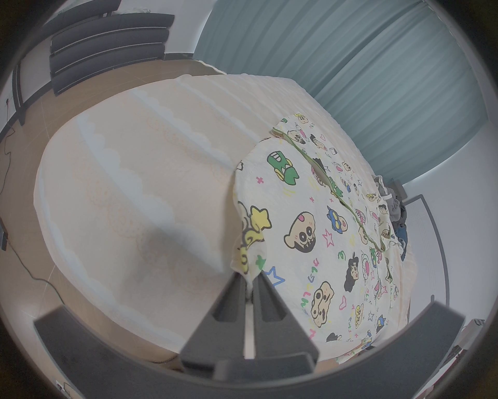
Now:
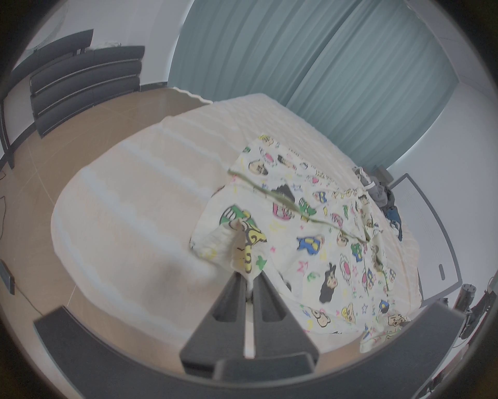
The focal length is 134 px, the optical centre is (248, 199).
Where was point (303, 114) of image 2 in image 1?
[330, 109]
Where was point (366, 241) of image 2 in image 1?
[381, 250]
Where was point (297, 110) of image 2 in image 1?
[325, 104]
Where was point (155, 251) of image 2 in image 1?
[132, 221]
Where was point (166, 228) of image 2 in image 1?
[155, 191]
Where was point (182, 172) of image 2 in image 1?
[194, 127]
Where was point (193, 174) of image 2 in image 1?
[207, 131]
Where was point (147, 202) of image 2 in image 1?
[139, 152]
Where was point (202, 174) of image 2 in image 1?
[219, 133]
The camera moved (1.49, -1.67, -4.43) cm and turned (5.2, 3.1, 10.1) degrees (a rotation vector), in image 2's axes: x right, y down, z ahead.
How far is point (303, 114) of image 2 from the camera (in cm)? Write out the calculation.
Same point in image 1: (330, 109)
Lens distortion: too large to triangulate
Estimated depth ≈ 127.6 cm
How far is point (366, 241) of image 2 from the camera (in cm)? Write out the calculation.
Same point in image 1: (381, 250)
Lens distortion: too large to triangulate
Estimated depth ≈ 28.4 cm
